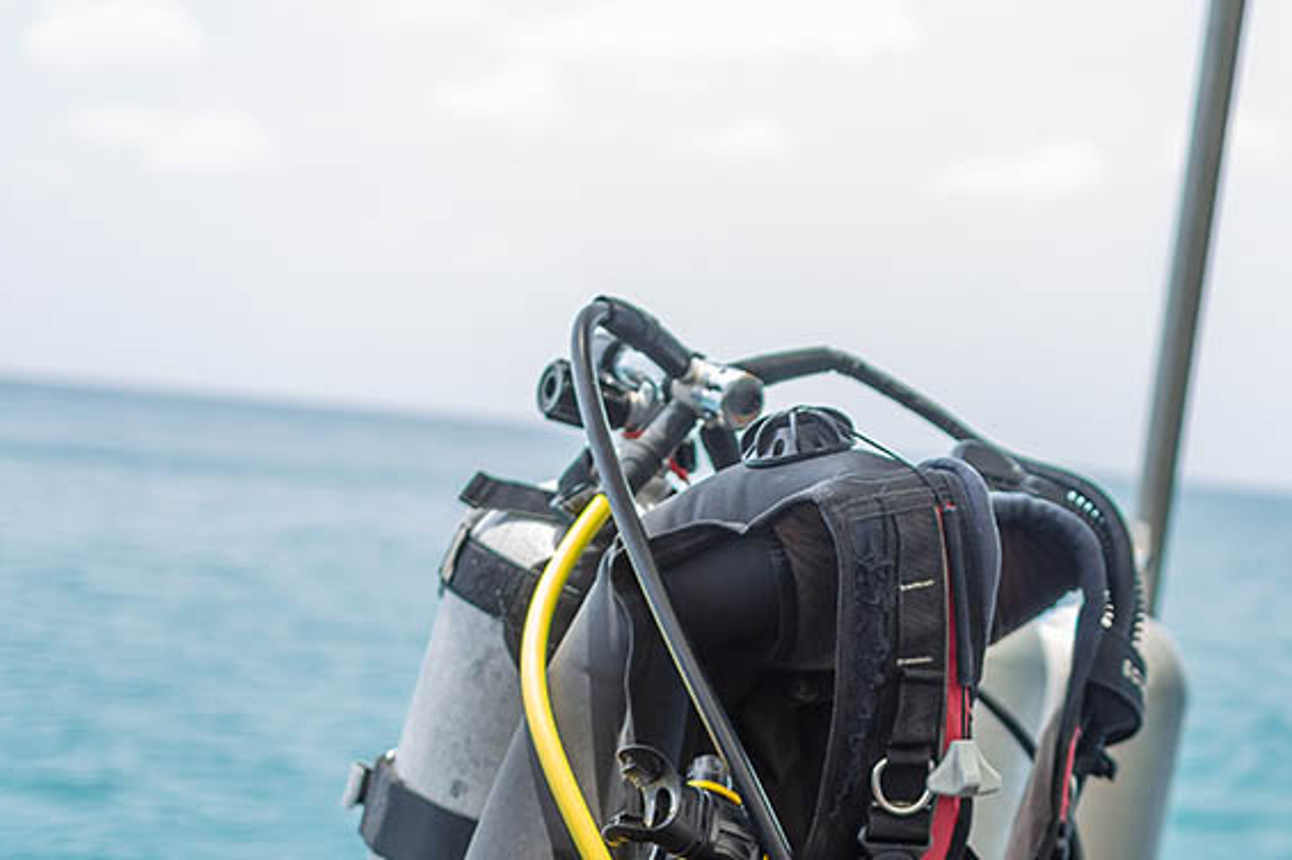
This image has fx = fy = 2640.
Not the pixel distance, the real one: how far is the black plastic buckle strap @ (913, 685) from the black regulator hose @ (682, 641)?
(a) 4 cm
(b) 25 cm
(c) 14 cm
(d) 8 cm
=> c
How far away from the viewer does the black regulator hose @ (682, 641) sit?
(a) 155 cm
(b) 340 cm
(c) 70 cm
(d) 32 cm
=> a
